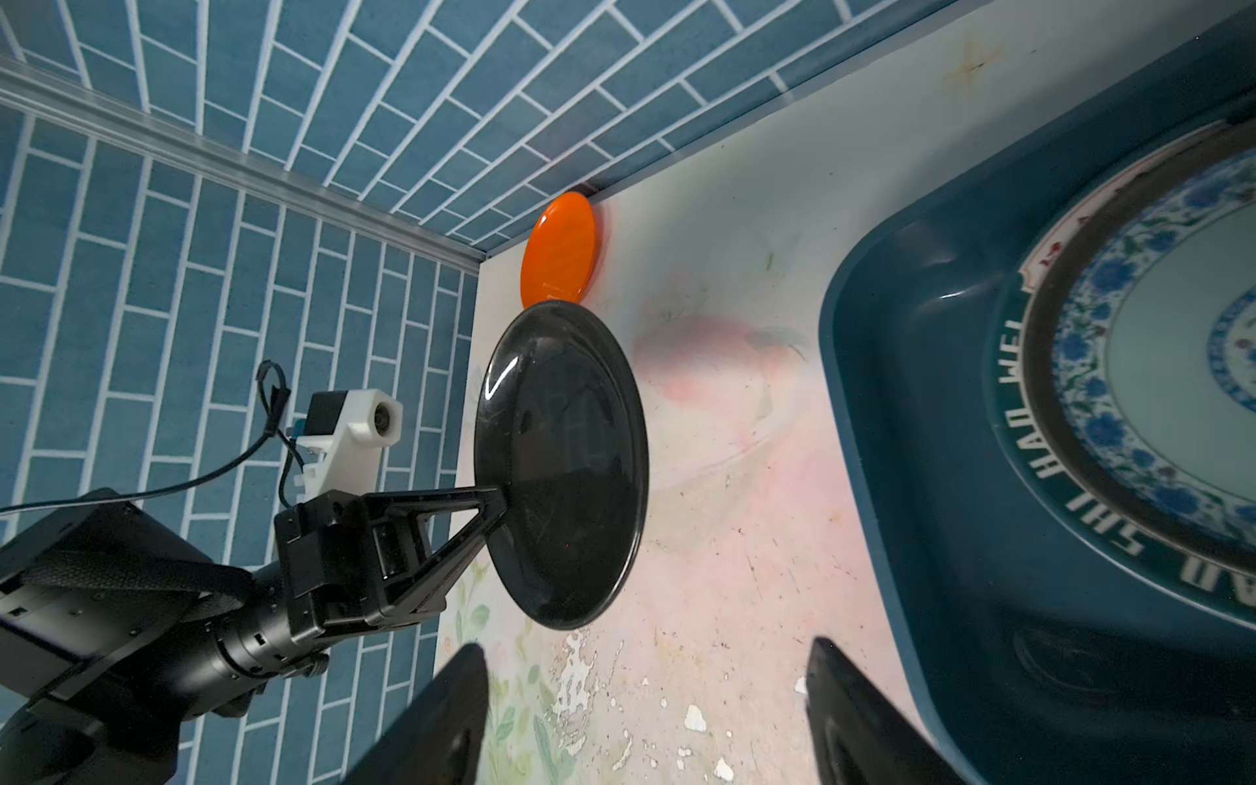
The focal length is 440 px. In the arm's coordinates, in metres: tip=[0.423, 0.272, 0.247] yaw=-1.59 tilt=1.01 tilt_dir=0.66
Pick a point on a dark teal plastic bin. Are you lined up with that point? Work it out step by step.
Dark teal plastic bin: pixel (884, 407)
Spot straight below the gripper: (877, 591)
Error right in the picture ≈ 0.002 m
Error up in the picture ≈ 0.089 m
Picture right, in the arm's axes = (cos(yaw), sin(yaw)) = (cos(-1.59), sin(-1.59)) = (-0.019, -1.000)
Picture up, in the arm's axes = (-sin(yaw), cos(yaw)) = (1.000, -0.019)
Move = error right · picture right + error up · picture up = 0.002 · (-0.019, -1.000) + 0.089 · (1.000, -0.019) = (0.089, -0.004) m
New position = tip + move = (0.423, 0.272) + (0.089, -0.004) = (0.512, 0.268) m
Distance to move = √(0.089² + (-0.004)²) = 0.089 m
Lined up (within 0.02 m)? 0.089 ≥ 0.02, so no
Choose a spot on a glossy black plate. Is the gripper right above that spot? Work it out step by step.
Glossy black plate: pixel (561, 468)
Spot straight below the gripper: (877, 591)
Error right in the picture ≈ -0.116 m
Error up in the picture ≈ 0.056 m
Picture right, in the arm's axes = (cos(yaw), sin(yaw)) = (cos(-1.59), sin(-1.59)) = (-0.019, -1.000)
Picture up, in the arm's axes = (-sin(yaw), cos(yaw)) = (1.000, -0.019)
Move = error right · picture right + error up · picture up = -0.116 · (-0.019, -1.000) + 0.056 · (1.000, -0.019) = (0.058, 0.115) m
New position = tip + move = (0.423, 0.272) + (0.058, 0.115) = (0.481, 0.387) m
Distance to move = √(0.058² + 0.115²) = 0.129 m
Lined up (within 0.02 m)? 0.129 ≥ 0.02, so no
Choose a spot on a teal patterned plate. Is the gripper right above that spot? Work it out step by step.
Teal patterned plate: pixel (1155, 354)
Spot straight below the gripper: (877, 591)
Error right in the picture ≈ 0.105 m
Error up in the picture ≈ 0.090 m
Picture right, in the arm's axes = (cos(yaw), sin(yaw)) = (cos(-1.59), sin(-1.59)) = (-0.019, -1.000)
Picture up, in the arm's axes = (-sin(yaw), cos(yaw)) = (1.000, -0.019)
Move = error right · picture right + error up · picture up = 0.105 · (-0.019, -1.000) + 0.090 · (1.000, -0.019) = (0.088, -0.107) m
New position = tip + move = (0.423, 0.272) + (0.088, -0.107) = (0.511, 0.165) m
Distance to move = √(0.088² + (-0.107)²) = 0.139 m
Lined up (within 0.02 m)? 0.139 ≥ 0.02, so no
